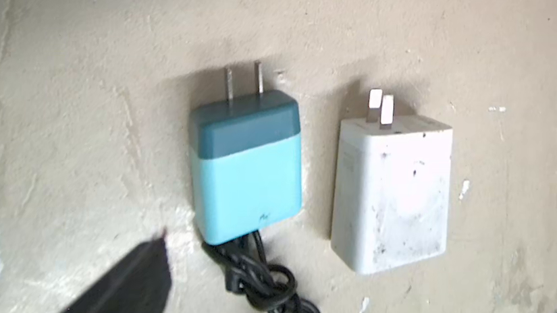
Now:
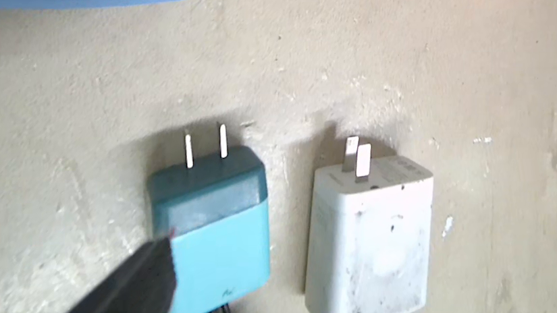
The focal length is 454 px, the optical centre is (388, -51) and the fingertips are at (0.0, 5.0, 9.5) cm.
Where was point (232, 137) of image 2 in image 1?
[266, 80]
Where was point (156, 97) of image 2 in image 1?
[199, 38]
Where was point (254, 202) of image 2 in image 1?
[288, 133]
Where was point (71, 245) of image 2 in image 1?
[122, 168]
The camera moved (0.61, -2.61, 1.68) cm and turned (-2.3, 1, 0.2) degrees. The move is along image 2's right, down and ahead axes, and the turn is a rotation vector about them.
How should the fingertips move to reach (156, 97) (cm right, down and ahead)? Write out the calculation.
Match in image 1: (199, 38)
Lens distortion: small
With the camera's turn undone = (199, 38) rotated by (2.3, -1, -0.2) degrees = (191, 20)
Shift in y = 20 - 97 = -77 px
Pixels from centre = 20 - (-51) = 71 px
Depth = (focal length × move down - pixels from centre × move ahead) / shift = (454 × (-2.61) - 71 × 1.68) / (-77) = (-1184.94 - 119.28) / (-77) = -1304.22 / (-77) = 16.9 cm
Right of the camera ≈ -8.6 cm
Down from the camera ≈ 5.2 cm
Offset = (right, down, depth) - fingertips = (-8.6, 5.2, 16.9) - (0.0, 5.0, 9.5) = (-8.6, 0.2, 7.4) cm
If I closed now, would that point be between the fingertips? no
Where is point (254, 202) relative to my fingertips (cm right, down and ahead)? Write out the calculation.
Match in image 1: (288, 133)
Lens distortion: small
With the camera's turn undone = (288, 133) rotated by (2.3, -1, -0.2) degrees = (282, 113)
Shift in y = 113 - 202 = -89 px
Pixels from centre = 113 - (-51) = 164 px
Depth = (focal length × move down - pixels from centre × move ahead) / shift = (454 × (-2.61) - 164 × 1.68) / (-89) = (-1184.94 - 275.52) / (-89) = -1460.46 / (-89) = 16.4 cm
Right of the camera ≈ -4.9 cm
Down from the camera ≈ 8.6 cm
Offset = (right, down, depth) - fingertips = (-4.9, 8.6, 16.4) - (0.0, 5.0, 9.5) = (-4.9, 3.6, 6.9) cm
If I closed now, would that point be between the fingertips? no
